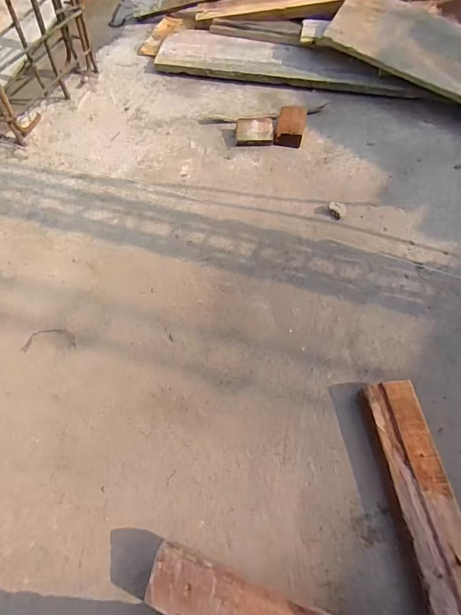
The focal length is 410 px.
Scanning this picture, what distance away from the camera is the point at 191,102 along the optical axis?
96.8 centimetres

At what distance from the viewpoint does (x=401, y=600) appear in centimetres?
55.2

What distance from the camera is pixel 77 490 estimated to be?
1.911 feet

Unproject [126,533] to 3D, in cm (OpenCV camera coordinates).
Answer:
(-14.0, 29.4, 56.7)

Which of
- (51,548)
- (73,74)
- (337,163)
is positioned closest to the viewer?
(51,548)

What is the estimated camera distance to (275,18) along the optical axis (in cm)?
104.2

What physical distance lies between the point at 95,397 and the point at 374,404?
1.354ft

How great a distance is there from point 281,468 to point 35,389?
390 mm

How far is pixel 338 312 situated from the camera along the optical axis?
0.727m

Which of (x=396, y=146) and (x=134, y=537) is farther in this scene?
(x=396, y=146)

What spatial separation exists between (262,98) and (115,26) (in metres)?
0.582

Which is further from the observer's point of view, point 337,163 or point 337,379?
point 337,163

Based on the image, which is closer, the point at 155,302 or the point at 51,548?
the point at 51,548

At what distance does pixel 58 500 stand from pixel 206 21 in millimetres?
1195

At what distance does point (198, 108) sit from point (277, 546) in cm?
89.4

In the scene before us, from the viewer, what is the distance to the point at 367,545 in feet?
1.889

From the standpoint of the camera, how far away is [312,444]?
24.66 inches

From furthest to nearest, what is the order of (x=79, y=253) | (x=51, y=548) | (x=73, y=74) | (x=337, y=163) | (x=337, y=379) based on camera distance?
(x=73, y=74), (x=337, y=163), (x=79, y=253), (x=337, y=379), (x=51, y=548)

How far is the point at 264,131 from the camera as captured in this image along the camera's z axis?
0.888m

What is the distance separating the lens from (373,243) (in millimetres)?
797

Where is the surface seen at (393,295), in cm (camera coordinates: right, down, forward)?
(28.1, -2.5, 74.8)

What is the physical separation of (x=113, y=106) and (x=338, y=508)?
3.080 feet

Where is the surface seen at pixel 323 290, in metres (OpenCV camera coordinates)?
(0.163, -0.035, 0.752)
